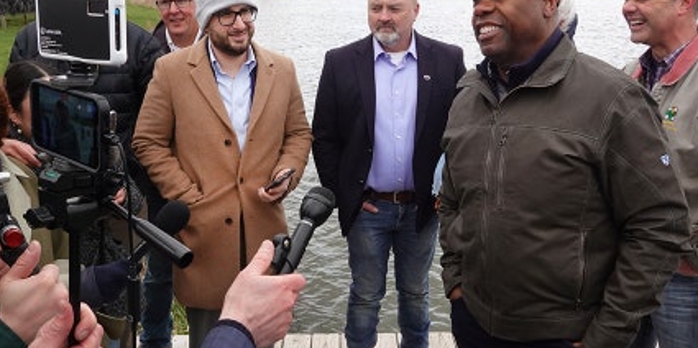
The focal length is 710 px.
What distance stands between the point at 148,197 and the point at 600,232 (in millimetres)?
2282

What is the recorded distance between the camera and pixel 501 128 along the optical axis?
209 cm

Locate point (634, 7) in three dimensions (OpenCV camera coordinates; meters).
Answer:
(1.02, -0.60, 2.62)

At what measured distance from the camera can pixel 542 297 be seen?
2081mm

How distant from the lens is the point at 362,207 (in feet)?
10.6

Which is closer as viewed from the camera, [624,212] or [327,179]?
[624,212]

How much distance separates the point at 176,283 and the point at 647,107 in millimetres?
1975

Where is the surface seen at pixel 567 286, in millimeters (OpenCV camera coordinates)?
(625, 323, 2063)

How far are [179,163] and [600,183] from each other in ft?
5.75

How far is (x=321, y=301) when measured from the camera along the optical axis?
640 centimetres

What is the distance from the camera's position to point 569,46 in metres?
2.11

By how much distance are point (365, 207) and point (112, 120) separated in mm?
1918

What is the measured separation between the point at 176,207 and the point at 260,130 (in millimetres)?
1272

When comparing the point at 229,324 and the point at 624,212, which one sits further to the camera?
the point at 624,212

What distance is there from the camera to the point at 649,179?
6.45 ft

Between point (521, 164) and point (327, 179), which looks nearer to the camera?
point (521, 164)

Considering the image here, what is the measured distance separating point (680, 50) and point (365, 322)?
5.65 feet

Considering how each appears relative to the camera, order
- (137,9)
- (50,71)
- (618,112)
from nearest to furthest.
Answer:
(618,112) → (50,71) → (137,9)

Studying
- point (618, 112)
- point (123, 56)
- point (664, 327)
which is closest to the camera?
point (123, 56)

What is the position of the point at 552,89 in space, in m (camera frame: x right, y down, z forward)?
(0.57, -0.24, 2.05)

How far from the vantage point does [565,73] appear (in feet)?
6.66

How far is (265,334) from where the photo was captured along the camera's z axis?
1.26m

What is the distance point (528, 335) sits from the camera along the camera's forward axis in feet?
6.93
